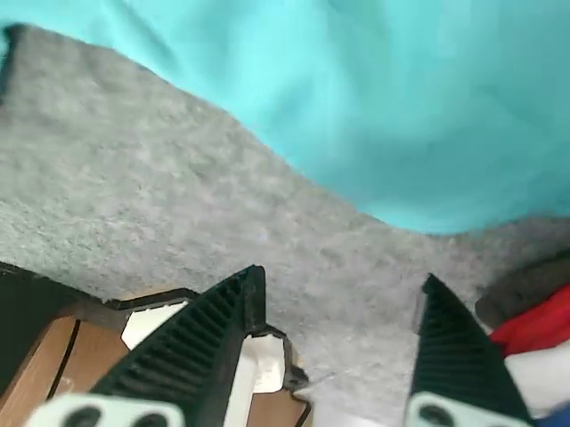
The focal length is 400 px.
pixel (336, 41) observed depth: 11.0cm
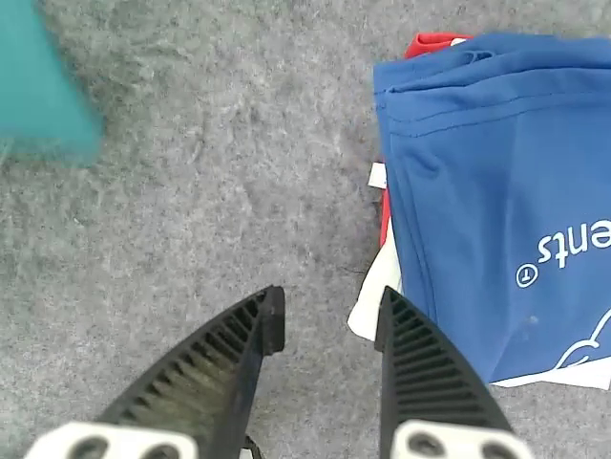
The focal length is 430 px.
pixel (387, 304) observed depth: 12.7cm
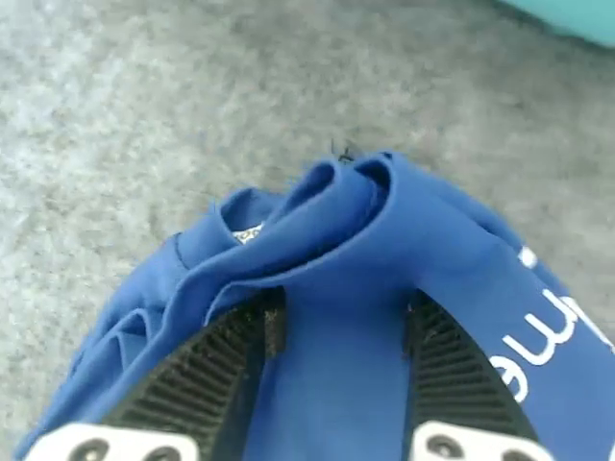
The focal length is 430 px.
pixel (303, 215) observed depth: 9.6cm
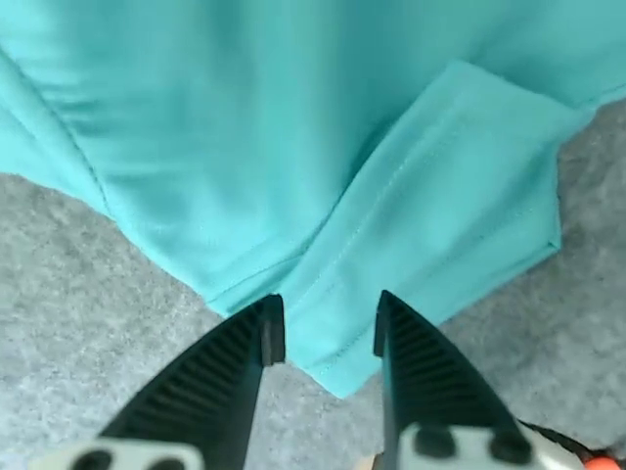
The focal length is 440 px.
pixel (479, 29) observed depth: 12.8cm
